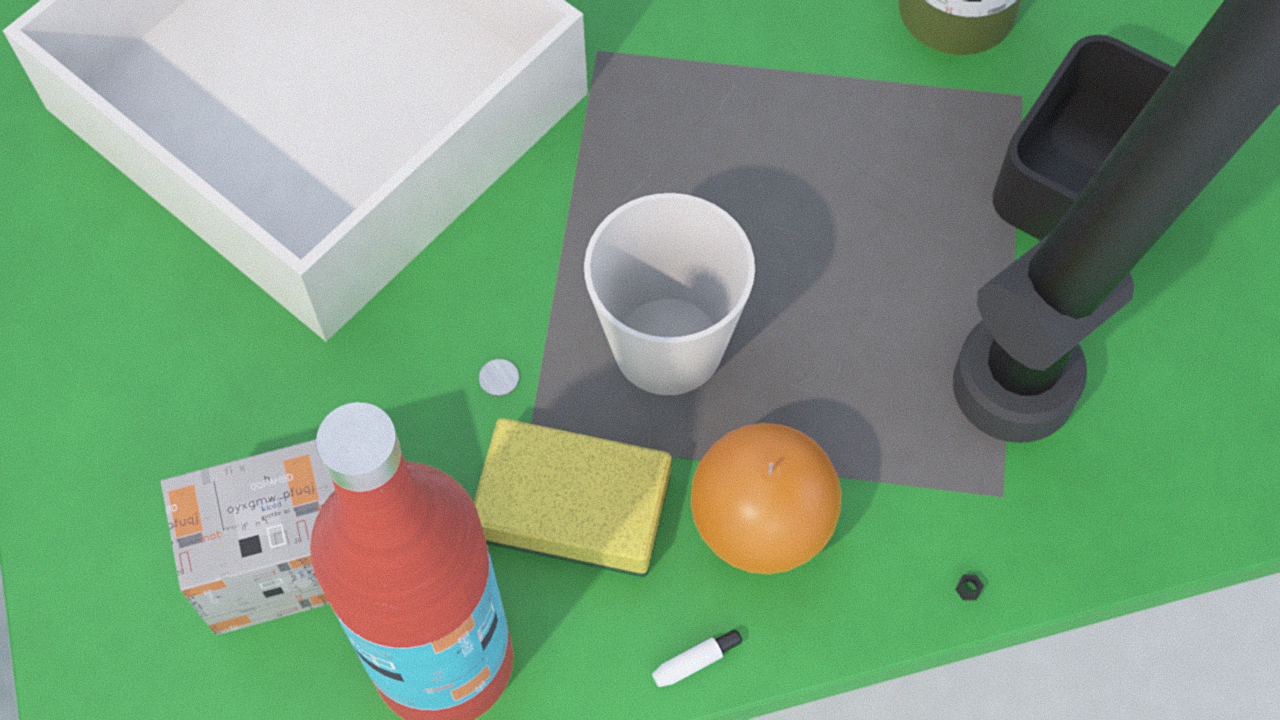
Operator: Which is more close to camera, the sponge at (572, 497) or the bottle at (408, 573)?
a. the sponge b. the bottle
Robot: b.
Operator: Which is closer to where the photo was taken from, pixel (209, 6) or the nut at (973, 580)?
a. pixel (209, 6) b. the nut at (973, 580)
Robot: b.
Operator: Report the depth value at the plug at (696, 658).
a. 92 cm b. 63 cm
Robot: a.
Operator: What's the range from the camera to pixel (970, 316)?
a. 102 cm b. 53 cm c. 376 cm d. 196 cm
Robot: a.
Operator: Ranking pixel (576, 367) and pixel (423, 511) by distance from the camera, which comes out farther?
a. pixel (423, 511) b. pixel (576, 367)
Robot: b.
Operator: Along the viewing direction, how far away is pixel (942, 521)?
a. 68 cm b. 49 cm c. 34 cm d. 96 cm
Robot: d.
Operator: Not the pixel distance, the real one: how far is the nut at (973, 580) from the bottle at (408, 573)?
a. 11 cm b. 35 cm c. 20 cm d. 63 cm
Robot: b.
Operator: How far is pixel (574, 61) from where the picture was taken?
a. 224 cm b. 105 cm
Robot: b.
